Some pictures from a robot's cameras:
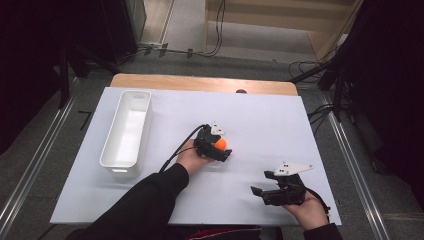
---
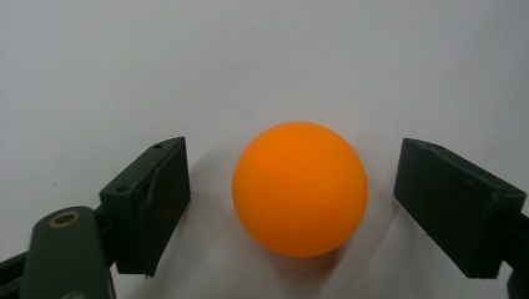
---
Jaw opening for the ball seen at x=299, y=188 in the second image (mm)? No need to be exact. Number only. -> 37
